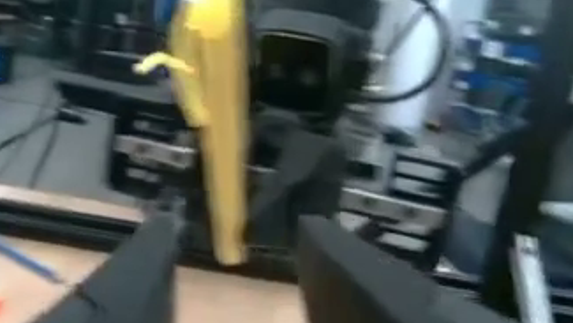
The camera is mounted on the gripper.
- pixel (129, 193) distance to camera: 31.4 cm.
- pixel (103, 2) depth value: 113.6 cm.
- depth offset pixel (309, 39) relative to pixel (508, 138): -40.9 cm.
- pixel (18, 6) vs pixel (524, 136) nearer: Pixel (524, 136).
